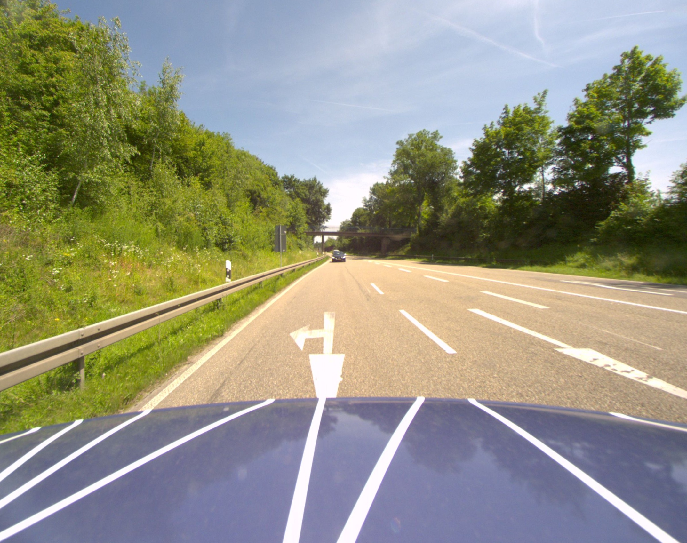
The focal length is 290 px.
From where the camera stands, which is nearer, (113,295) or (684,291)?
(113,295)

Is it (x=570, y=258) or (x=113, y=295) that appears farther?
(x=570, y=258)

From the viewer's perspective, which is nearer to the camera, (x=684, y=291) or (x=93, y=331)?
(x=93, y=331)

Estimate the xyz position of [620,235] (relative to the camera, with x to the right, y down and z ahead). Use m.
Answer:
(17.56, -2.35, 19.87)

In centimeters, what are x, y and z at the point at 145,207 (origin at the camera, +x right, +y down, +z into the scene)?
(-1007, -324, 1384)

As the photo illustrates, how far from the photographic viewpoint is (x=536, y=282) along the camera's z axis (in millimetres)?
13421

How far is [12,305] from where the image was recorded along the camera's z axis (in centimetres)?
553

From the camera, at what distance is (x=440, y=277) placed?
53.7 feet

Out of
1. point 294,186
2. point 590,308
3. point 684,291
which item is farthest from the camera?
point 294,186

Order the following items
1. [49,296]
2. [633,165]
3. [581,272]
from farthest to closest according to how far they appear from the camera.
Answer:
[633,165] → [581,272] → [49,296]

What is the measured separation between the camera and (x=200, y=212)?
692 inches

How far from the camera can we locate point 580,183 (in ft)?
78.4

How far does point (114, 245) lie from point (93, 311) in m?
4.22

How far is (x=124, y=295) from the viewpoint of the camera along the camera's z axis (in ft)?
26.6

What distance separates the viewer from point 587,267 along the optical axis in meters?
20.2

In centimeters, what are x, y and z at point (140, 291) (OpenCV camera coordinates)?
(-611, 58, 834)

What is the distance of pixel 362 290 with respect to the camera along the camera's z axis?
477 inches

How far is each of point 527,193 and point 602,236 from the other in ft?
25.2

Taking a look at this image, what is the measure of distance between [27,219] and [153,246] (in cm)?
419

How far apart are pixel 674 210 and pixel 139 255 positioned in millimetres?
26549

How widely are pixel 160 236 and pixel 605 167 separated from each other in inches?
1131

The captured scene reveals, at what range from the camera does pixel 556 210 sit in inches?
976

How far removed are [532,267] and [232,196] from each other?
80.6 ft
